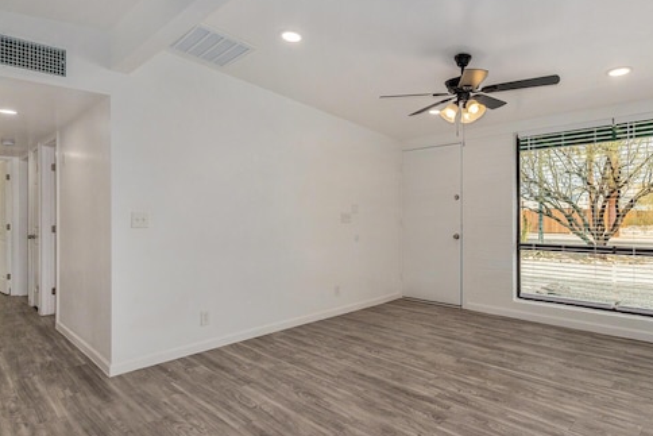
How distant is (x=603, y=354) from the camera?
364 cm

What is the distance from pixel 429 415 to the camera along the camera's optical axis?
2.68 m

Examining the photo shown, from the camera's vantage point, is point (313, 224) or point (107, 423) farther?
point (313, 224)

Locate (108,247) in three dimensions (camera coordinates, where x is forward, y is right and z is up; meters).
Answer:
(3.58, -1.78, -0.24)

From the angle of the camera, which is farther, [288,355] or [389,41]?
[288,355]

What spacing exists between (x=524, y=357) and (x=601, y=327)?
4.33 ft

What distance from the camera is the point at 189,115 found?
392cm

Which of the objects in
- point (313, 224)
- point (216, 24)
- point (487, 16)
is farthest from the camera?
point (313, 224)

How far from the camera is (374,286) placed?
580 cm

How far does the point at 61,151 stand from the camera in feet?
15.6

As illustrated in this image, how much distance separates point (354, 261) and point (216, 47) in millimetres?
3099

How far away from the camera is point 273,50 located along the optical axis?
347cm

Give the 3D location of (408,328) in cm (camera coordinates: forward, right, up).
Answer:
(463, 93, -125)

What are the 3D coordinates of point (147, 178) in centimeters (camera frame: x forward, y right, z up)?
(370, -153, 34)

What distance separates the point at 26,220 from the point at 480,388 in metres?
6.75

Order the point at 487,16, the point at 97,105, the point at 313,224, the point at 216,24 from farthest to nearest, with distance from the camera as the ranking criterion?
1. the point at 313,224
2. the point at 97,105
3. the point at 216,24
4. the point at 487,16

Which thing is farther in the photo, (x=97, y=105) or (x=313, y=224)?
(x=313, y=224)

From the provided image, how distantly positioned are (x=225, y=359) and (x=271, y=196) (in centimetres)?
171

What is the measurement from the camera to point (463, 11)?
2.59m

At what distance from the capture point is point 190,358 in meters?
3.84

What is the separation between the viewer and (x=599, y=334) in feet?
13.9

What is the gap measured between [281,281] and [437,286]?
2413mm

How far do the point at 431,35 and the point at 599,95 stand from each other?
2.17 metres
